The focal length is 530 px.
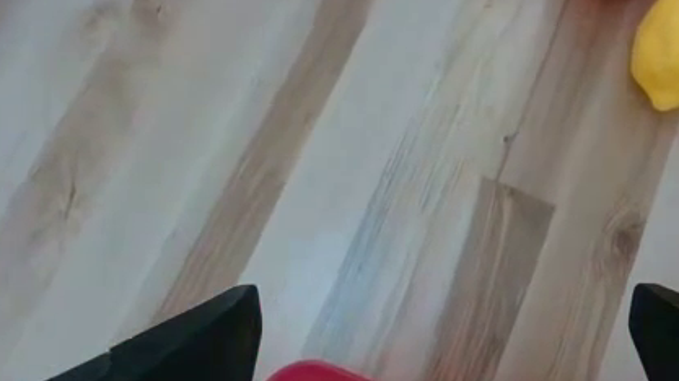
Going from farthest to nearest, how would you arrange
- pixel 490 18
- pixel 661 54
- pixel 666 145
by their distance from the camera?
pixel 490 18
pixel 666 145
pixel 661 54

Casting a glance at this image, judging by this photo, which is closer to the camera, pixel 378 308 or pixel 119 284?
pixel 378 308

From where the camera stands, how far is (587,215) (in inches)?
9.91

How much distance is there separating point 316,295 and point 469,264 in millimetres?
77

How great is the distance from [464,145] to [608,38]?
0.334 feet

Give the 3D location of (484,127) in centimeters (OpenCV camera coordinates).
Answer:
(7.7, -3.3, 27.3)

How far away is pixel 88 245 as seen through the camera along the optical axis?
0.934 ft

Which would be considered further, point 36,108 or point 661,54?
point 36,108

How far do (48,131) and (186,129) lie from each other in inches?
3.05

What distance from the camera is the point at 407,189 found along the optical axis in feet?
0.88

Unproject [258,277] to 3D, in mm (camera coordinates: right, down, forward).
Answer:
(-40, 44, 267)

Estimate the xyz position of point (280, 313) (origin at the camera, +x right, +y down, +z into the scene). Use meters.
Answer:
(-0.028, 0.060, 0.260)

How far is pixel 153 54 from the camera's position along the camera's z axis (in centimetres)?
31.3

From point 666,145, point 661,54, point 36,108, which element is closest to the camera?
point 661,54

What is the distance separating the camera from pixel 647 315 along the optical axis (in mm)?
94

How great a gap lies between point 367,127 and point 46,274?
181mm

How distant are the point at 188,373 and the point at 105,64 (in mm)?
278

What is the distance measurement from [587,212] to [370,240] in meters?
0.11

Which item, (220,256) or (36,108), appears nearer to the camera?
(220,256)

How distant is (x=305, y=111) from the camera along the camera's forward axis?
0.29m

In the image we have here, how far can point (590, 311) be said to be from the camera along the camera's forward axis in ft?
0.78

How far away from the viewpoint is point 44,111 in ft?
1.02

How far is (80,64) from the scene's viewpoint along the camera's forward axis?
31.8 cm
